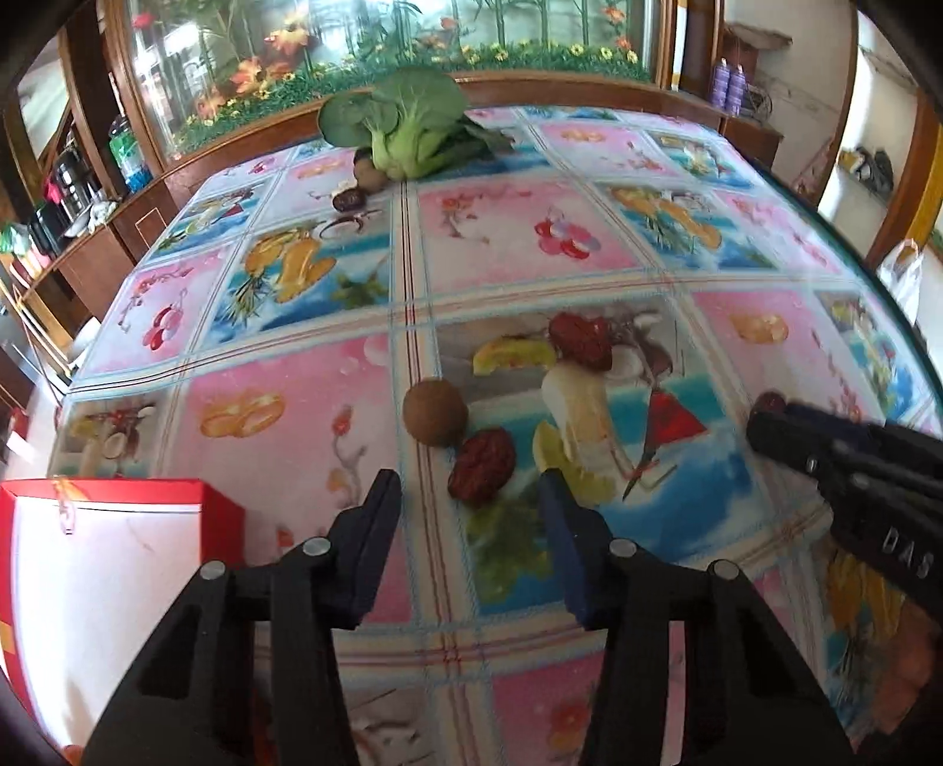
> Give me a length estimate for the dark red date.
28 millimeters
> Find the true width of the round brown fruit.
22 millimeters
> Could a parallel gripper set to 8.1 millimeters close around the dark red date?
no
> Which of the fruit-print tablecloth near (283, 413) and the round brown fruit is at the front, depth-wise?
the round brown fruit
> If you measured straight from the fruit-print tablecloth to the round brown fruit near (435, 411) with a ruler, what would you get?
75 millimeters
> I'd like the distance from the camera to the dark red date.
114 millimeters
